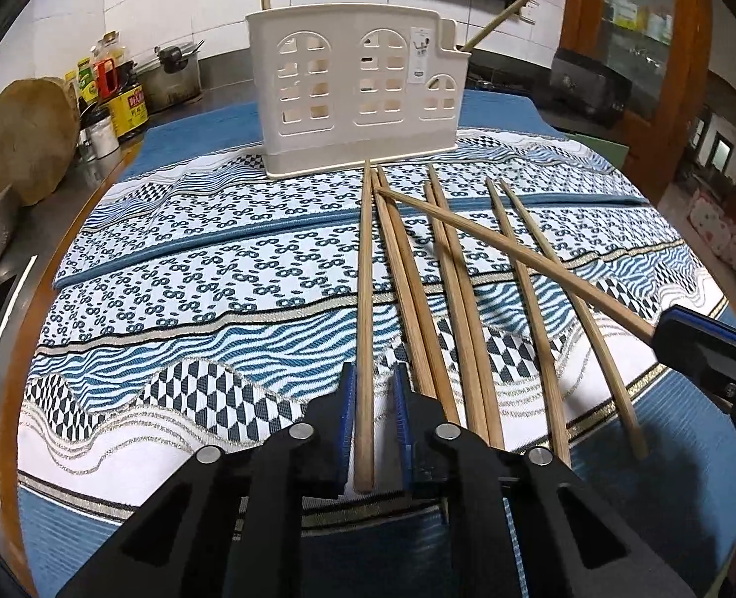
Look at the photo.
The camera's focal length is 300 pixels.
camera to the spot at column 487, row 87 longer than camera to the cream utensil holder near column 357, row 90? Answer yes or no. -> yes
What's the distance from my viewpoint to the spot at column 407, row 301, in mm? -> It's about 151 mm away.
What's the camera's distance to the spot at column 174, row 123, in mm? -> Depth: 347 mm.
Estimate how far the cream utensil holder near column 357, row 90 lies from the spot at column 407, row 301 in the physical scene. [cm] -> Approximately 17.0 cm.
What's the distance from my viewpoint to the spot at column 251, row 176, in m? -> 0.237 m, roughly.
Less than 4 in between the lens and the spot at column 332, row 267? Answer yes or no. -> no
